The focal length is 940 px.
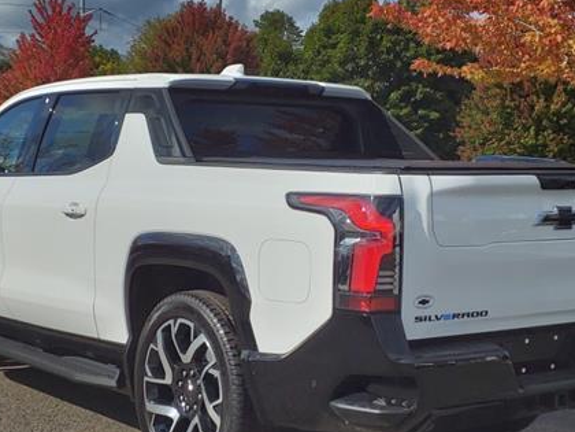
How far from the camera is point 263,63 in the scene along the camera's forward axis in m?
58.3

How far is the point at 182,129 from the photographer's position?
453 cm

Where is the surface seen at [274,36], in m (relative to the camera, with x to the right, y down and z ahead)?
(-1.03, -14.09, 74.49)

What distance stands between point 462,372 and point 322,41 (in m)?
50.7

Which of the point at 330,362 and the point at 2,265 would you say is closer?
the point at 330,362

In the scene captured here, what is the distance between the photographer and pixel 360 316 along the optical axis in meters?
3.35

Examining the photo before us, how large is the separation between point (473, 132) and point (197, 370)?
54.0 ft

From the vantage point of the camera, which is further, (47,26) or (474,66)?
(47,26)

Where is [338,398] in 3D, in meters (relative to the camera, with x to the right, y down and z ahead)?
(0.19, 0.68, 3.50)

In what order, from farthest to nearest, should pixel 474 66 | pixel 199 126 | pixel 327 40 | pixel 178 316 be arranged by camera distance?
pixel 327 40 > pixel 474 66 > pixel 199 126 > pixel 178 316

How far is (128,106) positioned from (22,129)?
1.08 m

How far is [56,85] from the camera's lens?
17.8 feet

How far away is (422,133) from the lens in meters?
48.2

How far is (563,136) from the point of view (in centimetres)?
1777

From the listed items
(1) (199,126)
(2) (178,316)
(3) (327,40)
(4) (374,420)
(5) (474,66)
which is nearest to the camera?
(4) (374,420)

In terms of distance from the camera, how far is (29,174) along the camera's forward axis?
204 inches

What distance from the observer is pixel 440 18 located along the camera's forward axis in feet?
32.5

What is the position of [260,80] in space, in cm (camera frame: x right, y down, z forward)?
(-15, -74, 518)

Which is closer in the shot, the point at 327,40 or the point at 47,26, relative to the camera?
the point at 47,26

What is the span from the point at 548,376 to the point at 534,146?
14.7 metres

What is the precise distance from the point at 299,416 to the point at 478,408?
678 millimetres

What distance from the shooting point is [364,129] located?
556 cm

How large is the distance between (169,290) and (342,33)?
4800cm
